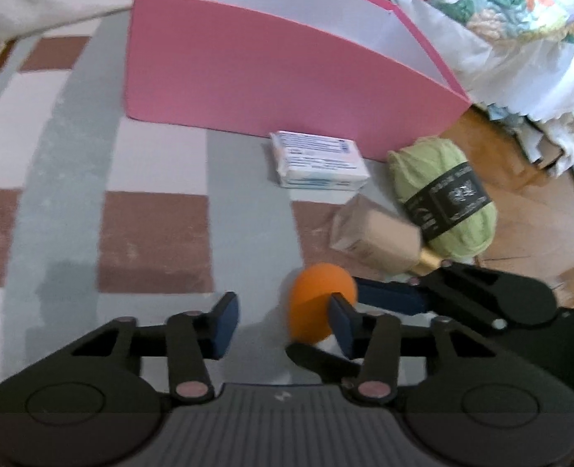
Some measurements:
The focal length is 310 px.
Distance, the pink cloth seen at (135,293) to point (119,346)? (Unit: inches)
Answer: I don't see a pink cloth.
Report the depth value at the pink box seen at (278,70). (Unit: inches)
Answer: 7.4 inches
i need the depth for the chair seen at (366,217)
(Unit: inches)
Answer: This image doesn't seem to have a chair in it.
